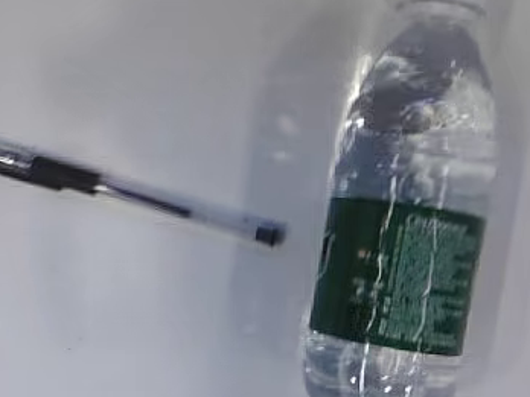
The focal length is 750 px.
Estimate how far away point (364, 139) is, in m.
0.28
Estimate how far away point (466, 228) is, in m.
0.27
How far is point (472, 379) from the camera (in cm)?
32.3
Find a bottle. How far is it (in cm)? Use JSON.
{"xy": [416, 155], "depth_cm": 26.6}
